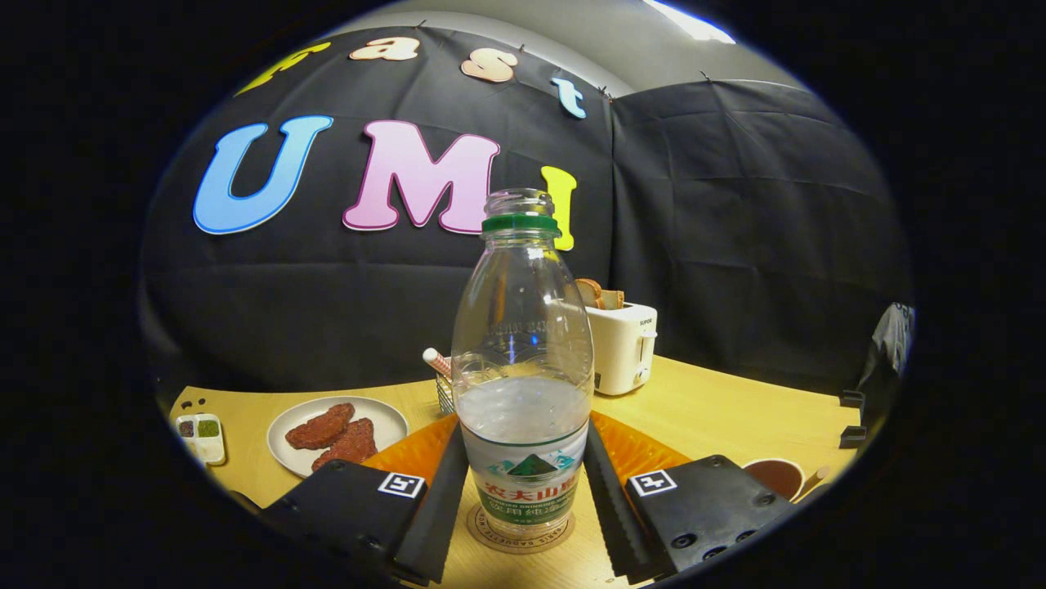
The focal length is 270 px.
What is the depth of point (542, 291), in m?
0.095
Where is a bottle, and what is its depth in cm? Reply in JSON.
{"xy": [523, 384], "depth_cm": 9.1}
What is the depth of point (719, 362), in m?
0.767
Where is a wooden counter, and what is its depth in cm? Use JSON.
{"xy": [735, 409], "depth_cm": 32.8}
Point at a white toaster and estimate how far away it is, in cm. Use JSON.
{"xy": [623, 348], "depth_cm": 40.0}
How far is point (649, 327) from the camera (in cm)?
41.8
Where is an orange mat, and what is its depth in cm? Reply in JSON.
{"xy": [645, 450], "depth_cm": 8.9}
